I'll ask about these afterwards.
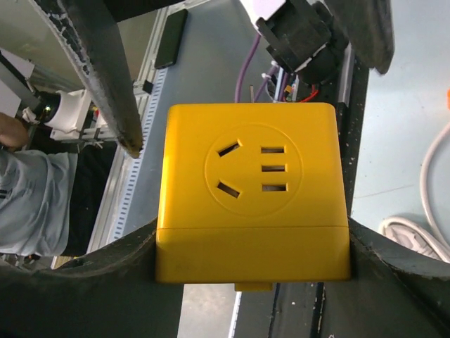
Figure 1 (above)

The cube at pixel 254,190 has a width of 57 mm.
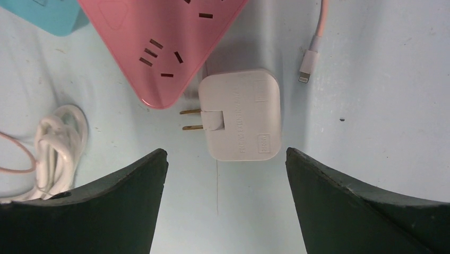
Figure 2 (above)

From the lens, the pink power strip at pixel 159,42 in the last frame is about 126 mm away.
